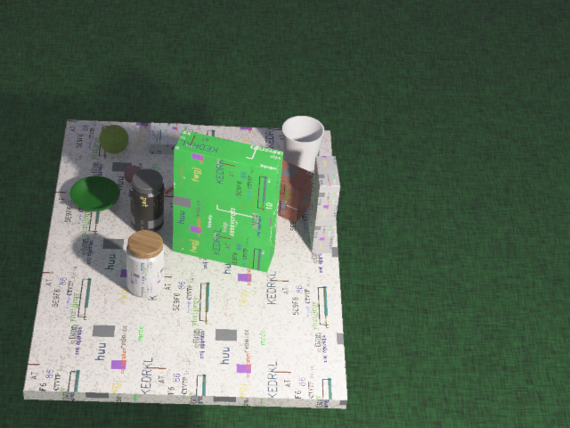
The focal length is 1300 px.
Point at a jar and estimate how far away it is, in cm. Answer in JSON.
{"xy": [145, 263], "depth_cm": 248.6}
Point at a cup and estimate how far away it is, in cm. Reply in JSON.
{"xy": [302, 141], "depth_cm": 287.3}
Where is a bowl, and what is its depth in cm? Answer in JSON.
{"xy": [94, 193], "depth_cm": 275.4}
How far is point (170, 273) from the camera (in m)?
2.610
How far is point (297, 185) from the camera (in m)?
2.682
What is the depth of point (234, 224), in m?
2.558
